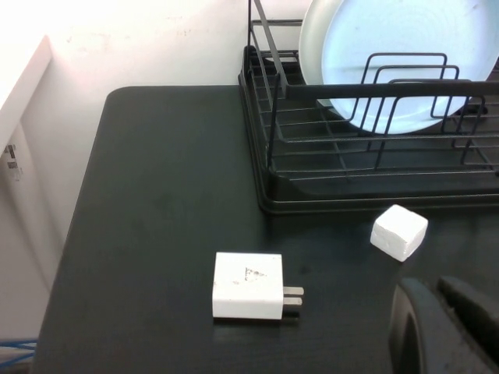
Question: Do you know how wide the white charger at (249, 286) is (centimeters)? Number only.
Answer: 6.8

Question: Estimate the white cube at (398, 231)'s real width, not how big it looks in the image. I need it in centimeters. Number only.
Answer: 4.5

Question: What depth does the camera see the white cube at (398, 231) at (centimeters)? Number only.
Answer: 41.7

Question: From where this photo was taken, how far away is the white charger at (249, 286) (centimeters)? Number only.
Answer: 36.3

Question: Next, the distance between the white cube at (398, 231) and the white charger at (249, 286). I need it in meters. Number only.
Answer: 0.147

